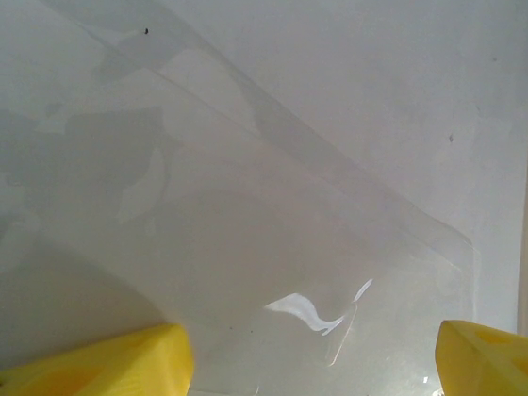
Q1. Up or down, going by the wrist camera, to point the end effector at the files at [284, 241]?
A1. Up from the camera's view.

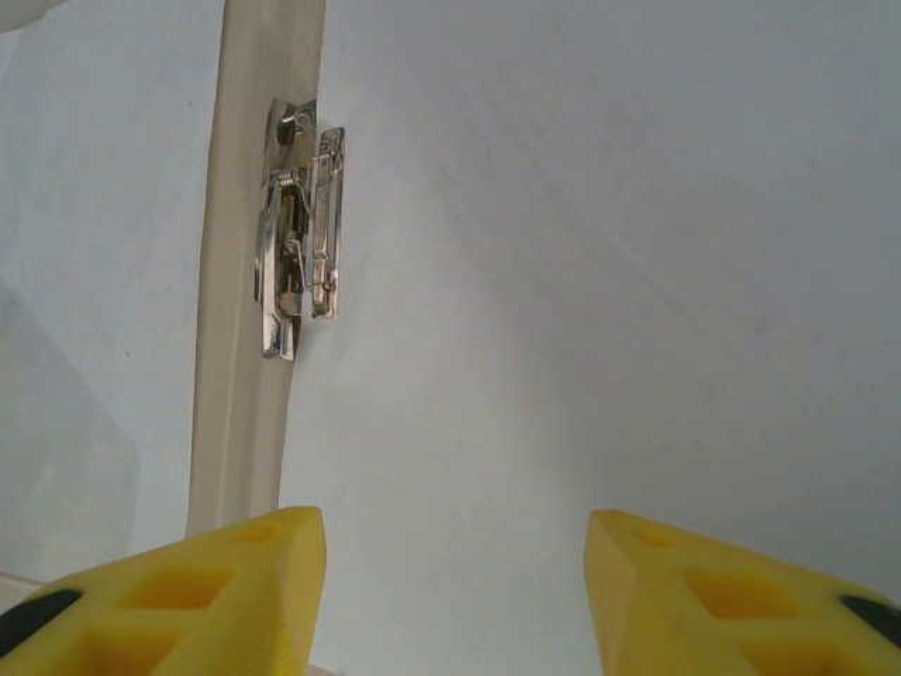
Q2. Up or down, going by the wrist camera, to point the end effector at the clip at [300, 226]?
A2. Up from the camera's view.

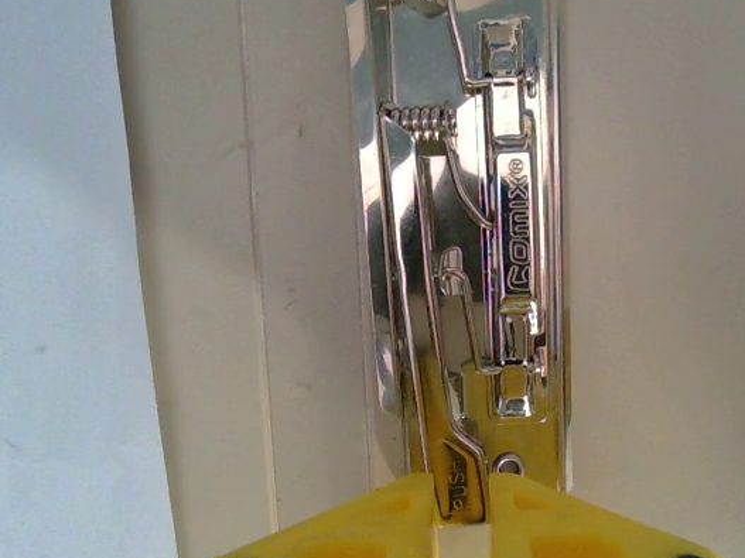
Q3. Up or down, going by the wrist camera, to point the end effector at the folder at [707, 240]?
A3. Up from the camera's view.

